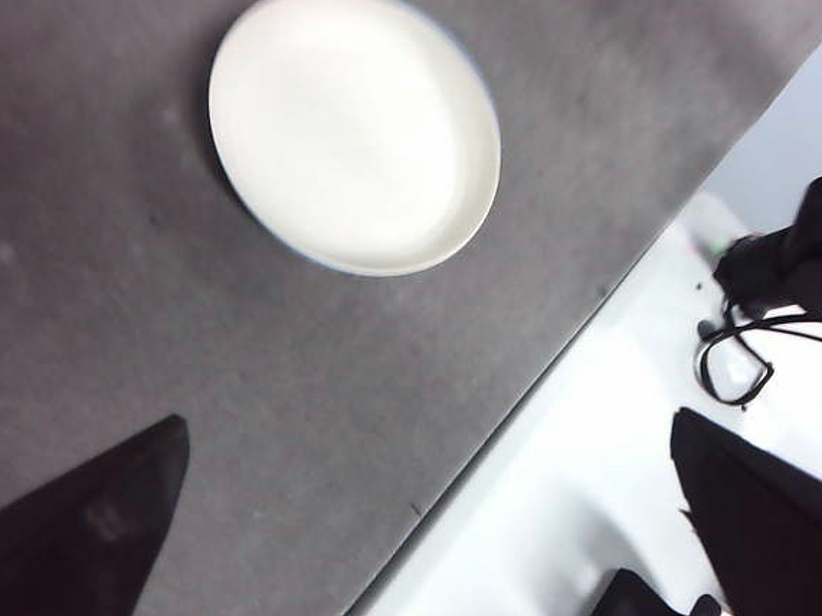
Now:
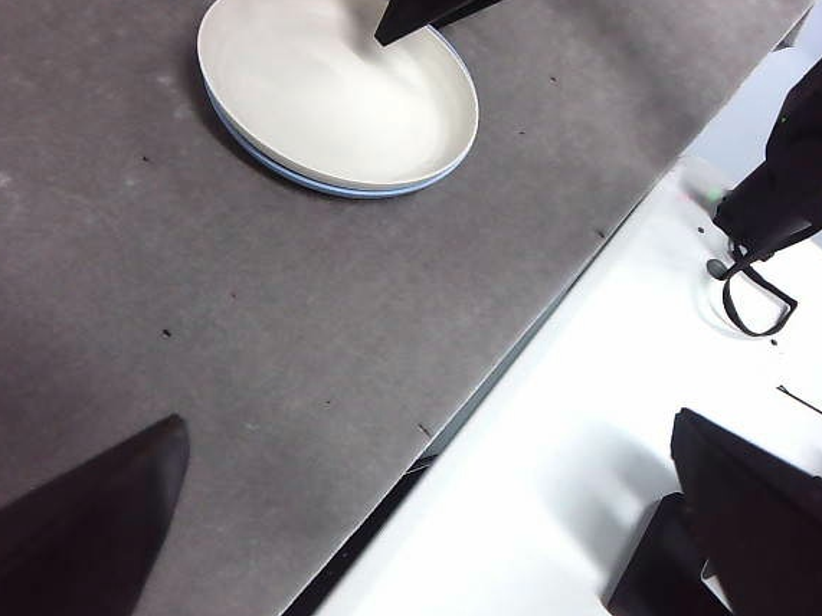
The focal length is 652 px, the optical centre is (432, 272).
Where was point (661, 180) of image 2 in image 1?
[670, 225]
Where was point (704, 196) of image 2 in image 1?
[709, 246]
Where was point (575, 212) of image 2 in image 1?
[581, 266]
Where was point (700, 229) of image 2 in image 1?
[698, 285]
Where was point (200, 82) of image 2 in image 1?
[208, 118]
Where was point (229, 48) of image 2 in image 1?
[241, 84]
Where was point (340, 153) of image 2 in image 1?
[354, 212]
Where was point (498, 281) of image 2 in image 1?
[498, 349]
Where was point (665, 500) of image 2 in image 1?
[621, 572]
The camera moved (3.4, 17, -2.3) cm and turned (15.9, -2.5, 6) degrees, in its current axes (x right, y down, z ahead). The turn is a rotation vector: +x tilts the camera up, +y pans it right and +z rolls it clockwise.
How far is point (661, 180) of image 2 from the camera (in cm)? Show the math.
Match in image 1: (670, 225)
Lens distortion: small
With the camera's turn undone = (670, 225) rotated by (-15.9, 2.5, -6) degrees = (710, 381)
Disparity in y = 381 - 180 = 201 px
Pixels from centre = 381 - 272 = 109 px
Depth = (focal length · move down - pixels from centre · move ahead) / disparity = (652 · 17 - 109 · (-2.3)) / 201 = (11084 - (-250.7)) / 201 = 11334.7 / 201 = 56.4 cm
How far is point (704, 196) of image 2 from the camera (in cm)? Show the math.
Match in image 1: (709, 246)
Lens distortion: small
With the camera's turn undone = (709, 246) rotated by (-15.9, 2.5, -6) degrees = (755, 399)
Disparity in y = 399 - 196 = 203 px
Pixels from centre = 399 - 272 = 127 px
Depth = (focal length · move down - pixels from centre · move ahead) / disparity = (652 · 17 - 127 · (-2.3)) / 203 = (11084 - (-292.1)) / 203 = 11376.1 / 203 = 56.0 cm
